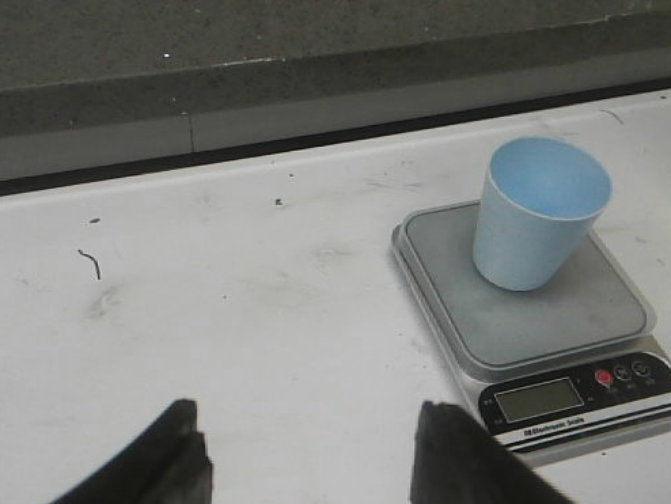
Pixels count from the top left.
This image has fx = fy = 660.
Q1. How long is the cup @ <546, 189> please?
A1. 3.9 in

